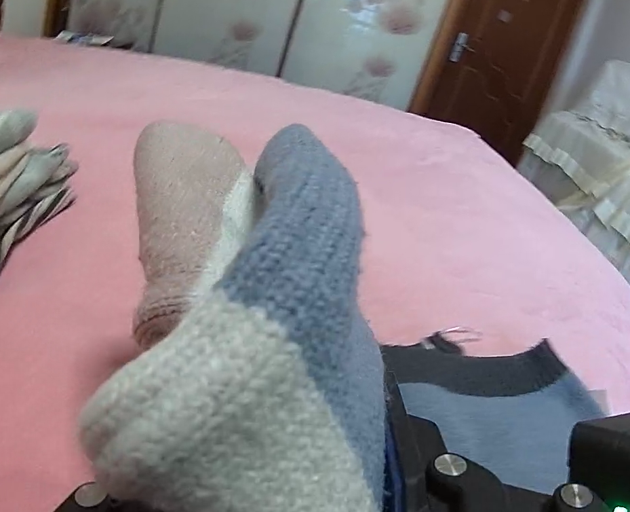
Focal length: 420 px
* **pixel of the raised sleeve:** (255,308)
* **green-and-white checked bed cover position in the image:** Not found.
